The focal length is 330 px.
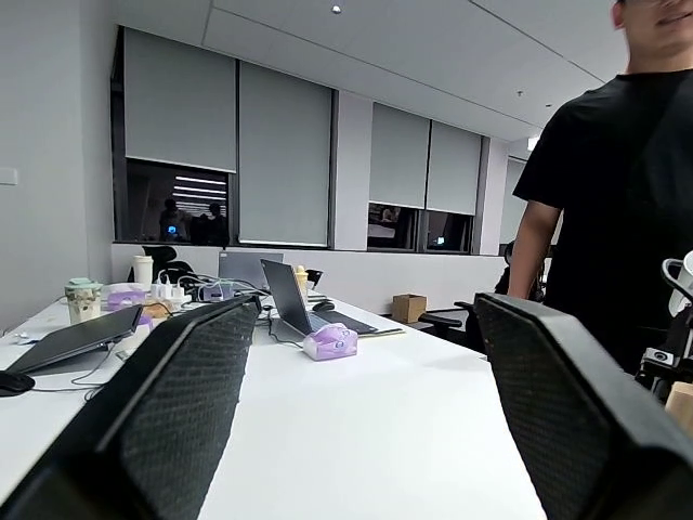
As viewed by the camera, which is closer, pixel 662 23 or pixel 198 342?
pixel 198 342

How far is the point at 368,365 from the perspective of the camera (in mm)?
781

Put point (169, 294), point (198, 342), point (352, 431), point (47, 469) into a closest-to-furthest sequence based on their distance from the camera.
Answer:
point (47, 469) → point (198, 342) → point (352, 431) → point (169, 294)

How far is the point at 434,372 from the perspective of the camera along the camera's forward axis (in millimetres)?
767

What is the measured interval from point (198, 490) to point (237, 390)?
2.5 cm

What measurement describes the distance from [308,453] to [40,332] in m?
0.918

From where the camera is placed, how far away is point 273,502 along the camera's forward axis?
0.364 m

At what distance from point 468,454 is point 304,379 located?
0.348 metres

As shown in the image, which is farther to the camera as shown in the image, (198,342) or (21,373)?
(21,373)

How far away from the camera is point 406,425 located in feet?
1.743

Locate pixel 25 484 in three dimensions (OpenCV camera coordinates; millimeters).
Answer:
(-42, 25, 40)

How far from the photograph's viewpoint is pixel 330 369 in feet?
2.452

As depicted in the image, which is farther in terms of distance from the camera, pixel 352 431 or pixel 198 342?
pixel 352 431

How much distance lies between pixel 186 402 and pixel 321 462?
0.428 m

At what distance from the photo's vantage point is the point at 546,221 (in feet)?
2.869

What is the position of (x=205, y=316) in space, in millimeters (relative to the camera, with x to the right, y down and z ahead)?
(-34, 8, 72)

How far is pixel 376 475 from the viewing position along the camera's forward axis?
41.3cm

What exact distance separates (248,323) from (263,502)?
364 millimetres

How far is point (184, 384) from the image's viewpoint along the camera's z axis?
0.062 meters

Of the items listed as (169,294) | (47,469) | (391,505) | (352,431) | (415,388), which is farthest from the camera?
(169,294)

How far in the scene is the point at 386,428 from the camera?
521mm

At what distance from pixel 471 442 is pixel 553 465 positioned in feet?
1.626

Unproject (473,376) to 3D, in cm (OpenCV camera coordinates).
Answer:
(26.1, 21.5, 74.6)
